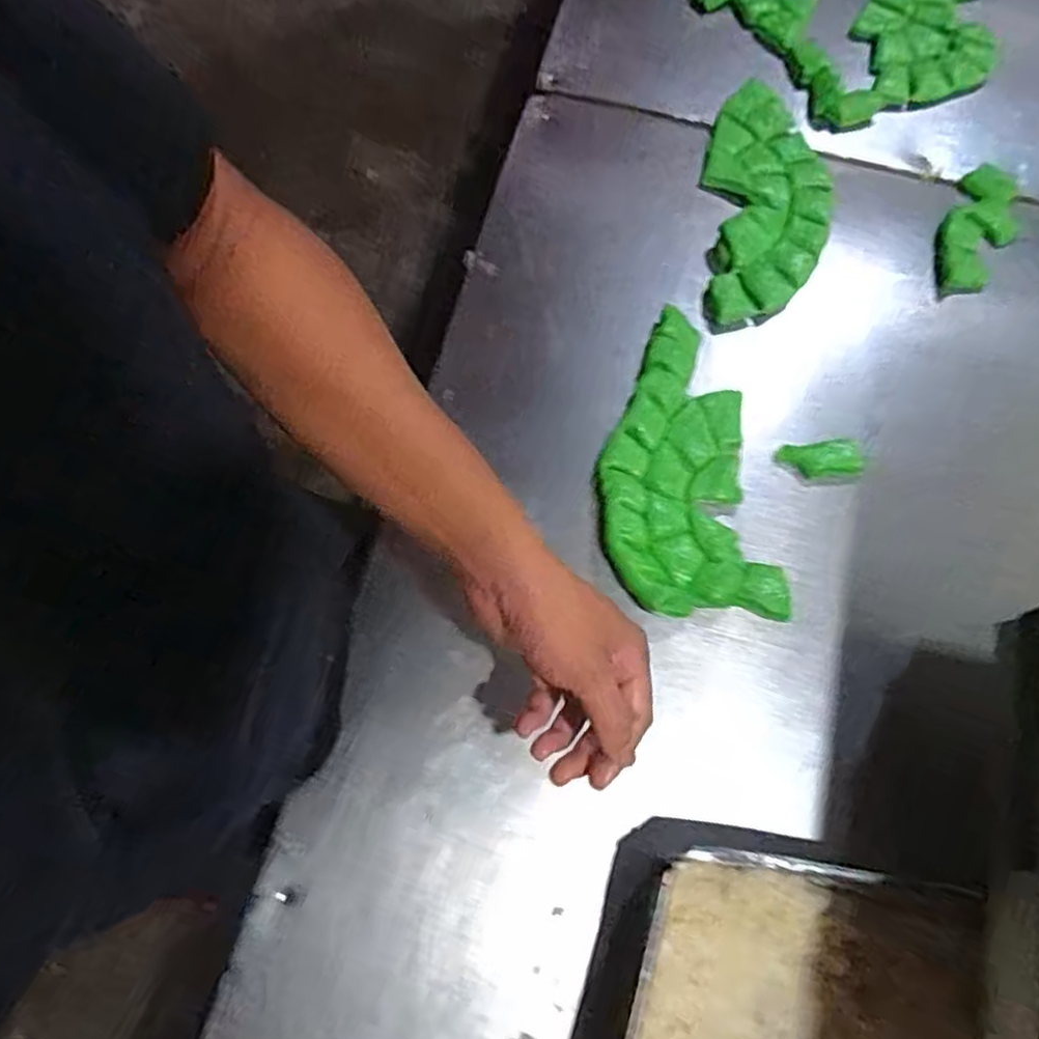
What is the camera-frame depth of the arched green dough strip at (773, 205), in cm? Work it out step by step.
Edges: (753, 80), (760, 324)
Actual size parallel to the image plane ≈ 23.2 cm
Size in pixels = √((760 - 753)² + (324 - 80)²) = 244 px
Focal length ≈ 730 px
Distance from the camera = focal length × actual size / size in pixels = 730 × 23.2 / 244 = 69.4 cm
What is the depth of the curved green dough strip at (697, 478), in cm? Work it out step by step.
Edges: (672, 306), (751, 613)
Actual size parallel to the image plane ≈ 26.2 cm
Size in pixels = √((751 - 672)² + (613 - 306)²) = 317 px
Distance from the camera = focal length × actual size / size in pixels = 730 × 26.2 / 317 = 60.3 cm
